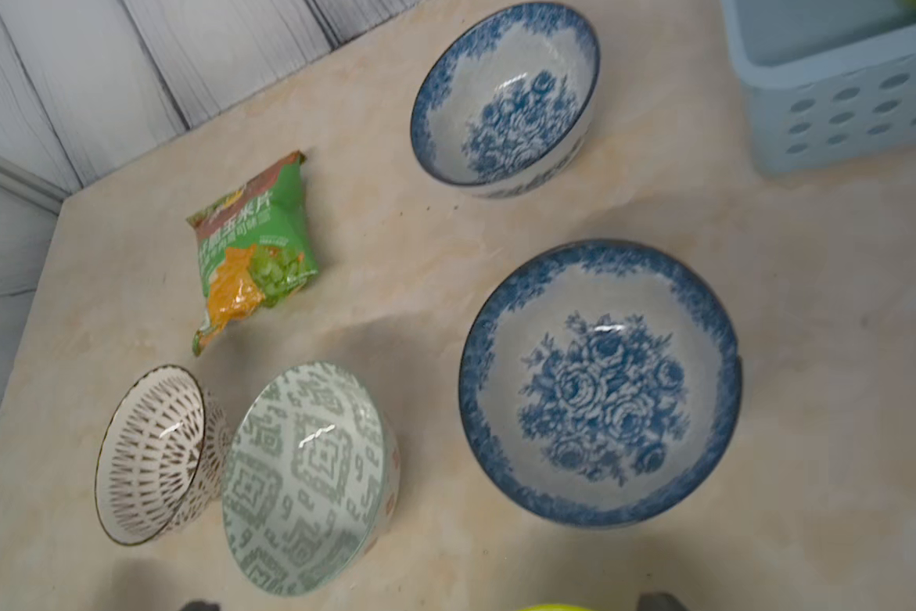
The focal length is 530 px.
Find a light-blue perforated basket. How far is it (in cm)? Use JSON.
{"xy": [863, 77], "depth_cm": 19.2}
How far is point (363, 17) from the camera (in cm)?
50.2
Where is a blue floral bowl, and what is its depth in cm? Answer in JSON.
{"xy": [602, 361], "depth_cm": 27.0}
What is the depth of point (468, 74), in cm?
34.7
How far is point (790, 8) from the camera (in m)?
0.280
